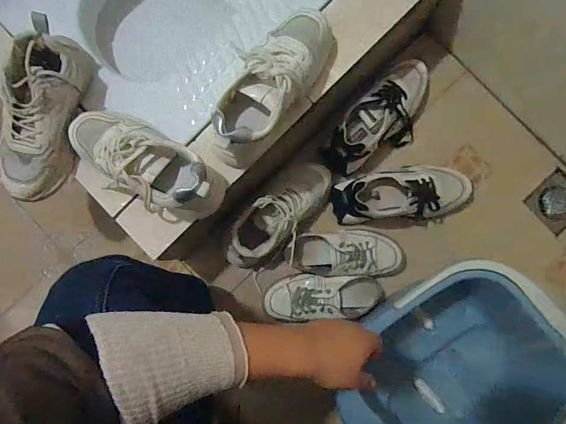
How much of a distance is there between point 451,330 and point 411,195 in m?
0.284

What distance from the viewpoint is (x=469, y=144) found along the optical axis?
847 millimetres

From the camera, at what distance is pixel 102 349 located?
24.0 centimetres

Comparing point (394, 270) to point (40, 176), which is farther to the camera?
point (394, 270)

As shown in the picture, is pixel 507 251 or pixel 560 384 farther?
pixel 507 251

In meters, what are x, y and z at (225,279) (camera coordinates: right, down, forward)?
(-0.122, 0.146, 0.753)

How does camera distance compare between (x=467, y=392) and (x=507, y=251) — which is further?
(x=507, y=251)

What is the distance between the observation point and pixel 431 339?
0.759 m

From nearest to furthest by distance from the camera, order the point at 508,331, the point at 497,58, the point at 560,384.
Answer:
the point at 560,384, the point at 508,331, the point at 497,58

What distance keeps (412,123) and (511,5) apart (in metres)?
0.234

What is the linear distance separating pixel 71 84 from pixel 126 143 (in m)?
0.130

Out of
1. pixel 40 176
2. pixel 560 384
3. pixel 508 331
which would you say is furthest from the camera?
pixel 508 331

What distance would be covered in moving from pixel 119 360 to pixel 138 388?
0.079 ft

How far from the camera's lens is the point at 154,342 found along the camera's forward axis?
26.3 centimetres

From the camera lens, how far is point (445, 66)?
0.823 meters

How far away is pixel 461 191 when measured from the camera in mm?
744

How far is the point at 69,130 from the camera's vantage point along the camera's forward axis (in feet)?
1.794

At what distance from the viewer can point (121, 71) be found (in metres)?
0.715

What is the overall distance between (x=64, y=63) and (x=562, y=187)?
0.950 m

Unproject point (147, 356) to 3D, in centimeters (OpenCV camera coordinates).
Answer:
(-10.0, 10.7, 25.3)

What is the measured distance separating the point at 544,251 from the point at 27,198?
100.1 centimetres

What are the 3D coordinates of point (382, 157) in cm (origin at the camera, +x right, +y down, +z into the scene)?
(20.9, -11.2, 81.0)

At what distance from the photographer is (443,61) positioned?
0.816 m
